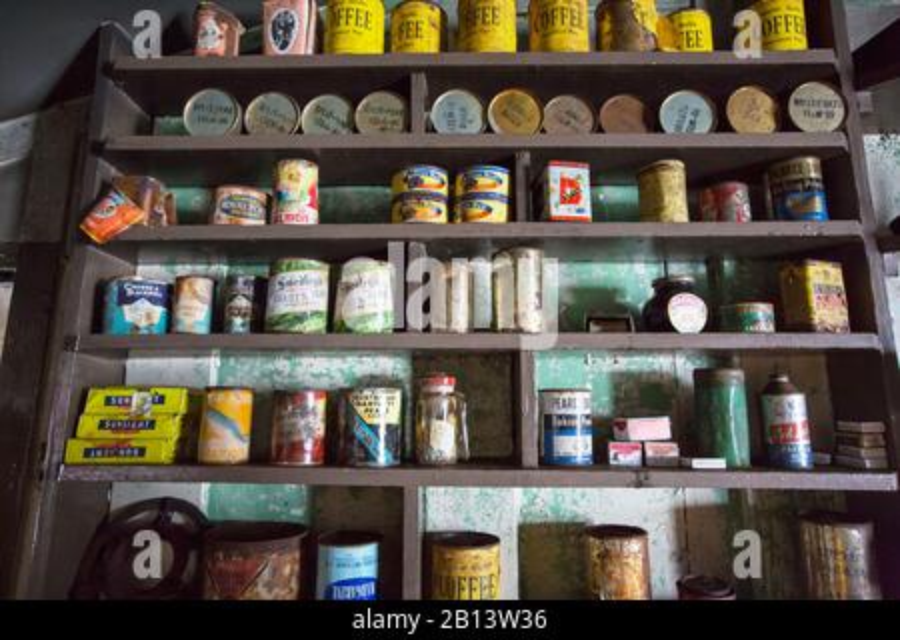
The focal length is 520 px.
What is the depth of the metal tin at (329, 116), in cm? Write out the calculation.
Opposite edges: (300, 115), (352, 115)
Physical size ≈ 13.2 cm
Size in the image = 352 - 300 = 52 px
Distance from the camera = focal length · physical size / size in the image = 520 · 13.2 / 52 = 132.0 cm
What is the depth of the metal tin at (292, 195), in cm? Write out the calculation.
Opposite edges: (295, 158), (295, 224)
Physical size ≈ 15.6 cm
Size in the image = 224 - 158 = 66 px
Distance from the camera = focal length · physical size / size in the image = 520 · 15.6 / 66 = 122.9 cm
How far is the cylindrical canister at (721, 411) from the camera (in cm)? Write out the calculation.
Opposite edges: (719, 366), (728, 467)
Physical size ≈ 22.6 cm
Size in the image = √((728 - 719)² + (467 - 366)²) = 101 px
Distance from the camera = focal length · physical size / size in the image = 520 · 22.6 / 101 = 116.4 cm
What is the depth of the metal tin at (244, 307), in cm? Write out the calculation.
Opposite edges: (246, 273), (241, 334)
Physical size ≈ 14.6 cm
Size in the image = √((246 - 241)² + (334 - 273)²) = 61 px
Distance from the camera = focal length · physical size / size in the image = 520 · 14.6 / 61 = 124.5 cm
